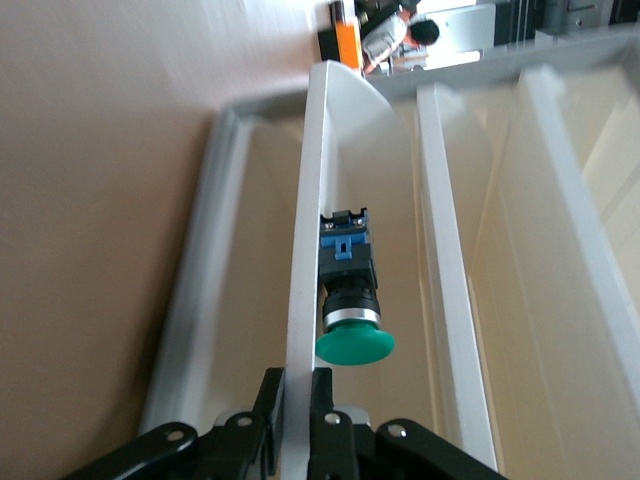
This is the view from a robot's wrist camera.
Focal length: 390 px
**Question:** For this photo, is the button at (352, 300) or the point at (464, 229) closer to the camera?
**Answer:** button at (352, 300)

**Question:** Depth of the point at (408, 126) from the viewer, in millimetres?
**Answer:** 275

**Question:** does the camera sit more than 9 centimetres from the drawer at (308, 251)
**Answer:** Yes

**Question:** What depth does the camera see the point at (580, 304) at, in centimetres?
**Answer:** 18.3

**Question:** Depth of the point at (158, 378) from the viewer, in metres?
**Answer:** 0.187

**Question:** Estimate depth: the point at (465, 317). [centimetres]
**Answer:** 17.3

